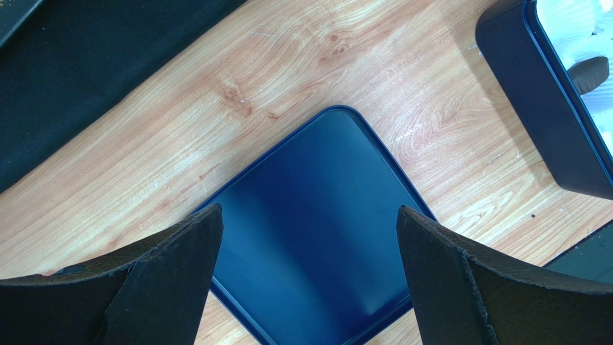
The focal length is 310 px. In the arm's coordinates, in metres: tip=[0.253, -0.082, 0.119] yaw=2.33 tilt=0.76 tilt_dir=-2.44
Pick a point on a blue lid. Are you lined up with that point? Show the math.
Blue lid: pixel (309, 281)
Going straight down, the gripper lands at: (302, 181)
Gap right in the image: about 0.007 m
Gap up in the image: about -0.090 m
Image right, in the arm's axes = (cos(yaw), sin(yaw)) = (cos(2.33), sin(2.33)) = (-0.688, 0.725)
Image up, in the arm's axes = (-sin(yaw), cos(yaw)) = (-0.725, -0.688)
Move = gap right * image right + gap up * image up = 0.007 * (-0.688, 0.725) + (-0.090) * (-0.725, -0.688) = (0.060, 0.067) m
Goal = tip + move = (0.253, -0.082) + (0.060, 0.067) = (0.313, -0.015) m
Length of the move = sqrt(0.060^2 + 0.067^2) = 0.090 m
Lined up (within 0.02 m)? 0.090 >= 0.02, so no
